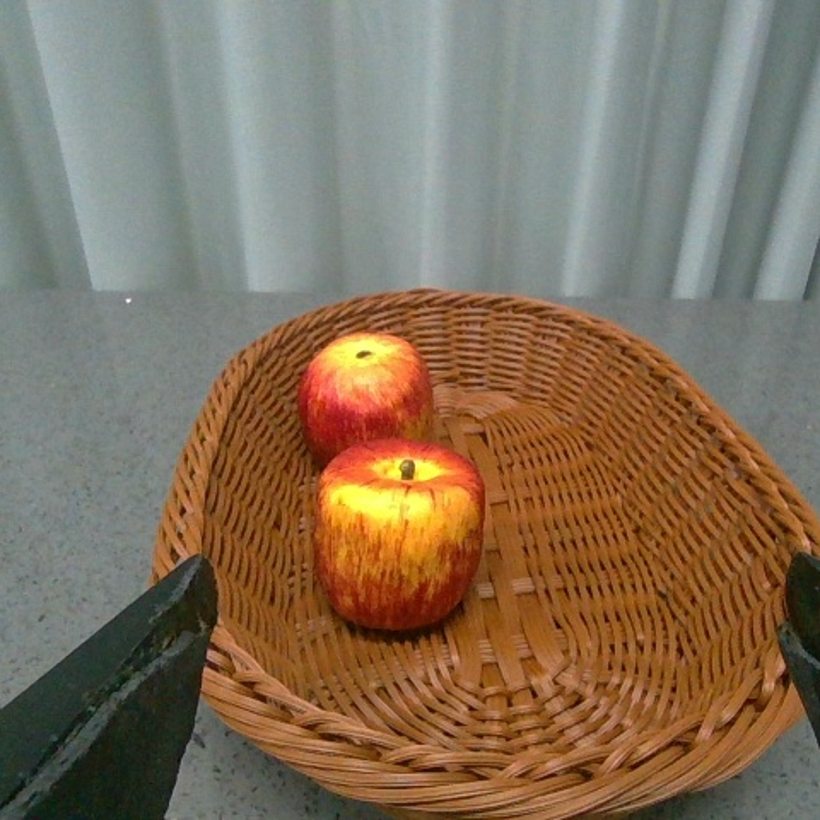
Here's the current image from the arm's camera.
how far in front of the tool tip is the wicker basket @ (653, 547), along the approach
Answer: 6.5 in.
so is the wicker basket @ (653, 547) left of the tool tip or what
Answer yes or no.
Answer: no
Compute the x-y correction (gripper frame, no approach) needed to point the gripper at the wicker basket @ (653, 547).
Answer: Right by 3.7 in and down by 5.4 in.
